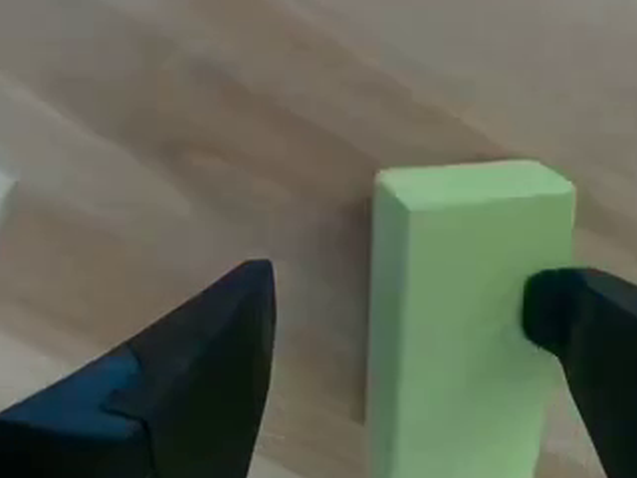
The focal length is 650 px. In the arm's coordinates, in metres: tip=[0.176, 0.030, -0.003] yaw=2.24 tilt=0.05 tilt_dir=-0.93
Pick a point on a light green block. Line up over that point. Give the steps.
Light green block: at (468, 335)
Where the gripper would land: (426, 285)
Gap right in the picture ≈ 0.007 m
Gap up in the picture ≈ -0.007 m
Picture right, in the arm's axes = (cos(yaw), sin(yaw)) = (cos(2.24), sin(2.24)) = (-0.620, 0.784)
Picture up, in the arm's axes = (-sin(yaw), cos(yaw)) = (-0.784, -0.620)
Move = gap right × picture right + gap up × picture up = 0.007 × (-0.620, 0.784) + (-0.007) × (-0.784, -0.620) = (0.001, 0.010) m
Target = tip + move = (0.176, 0.030) + (0.001, 0.010) = (0.177, 0.040) m
Distance to move = √(0.001² + 0.010²) = 0.010 m
Lined up before moving (within 0.02 m)? 0.010 < 0.02, so yes
